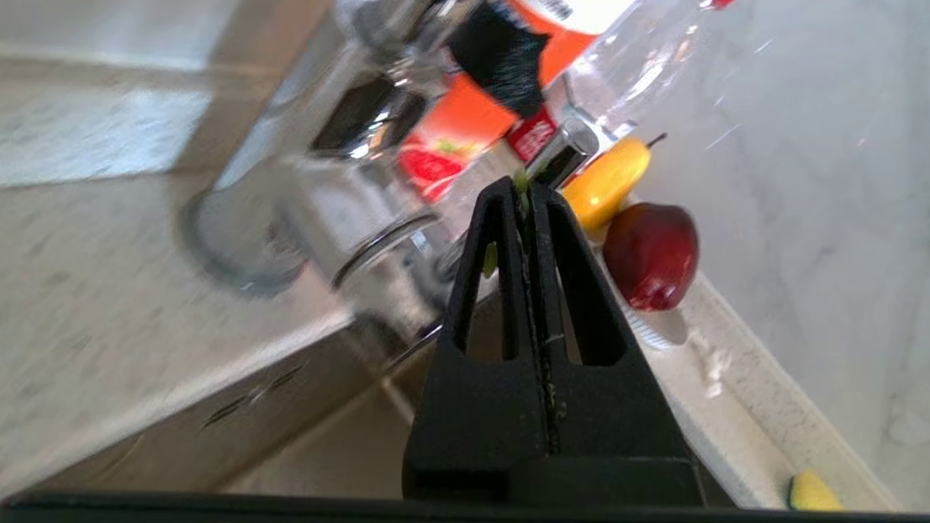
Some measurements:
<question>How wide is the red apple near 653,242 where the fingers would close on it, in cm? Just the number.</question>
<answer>7.4</answer>
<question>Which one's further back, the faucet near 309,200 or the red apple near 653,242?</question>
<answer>red apple</answer>
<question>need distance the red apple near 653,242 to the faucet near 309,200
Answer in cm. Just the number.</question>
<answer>32.8</answer>
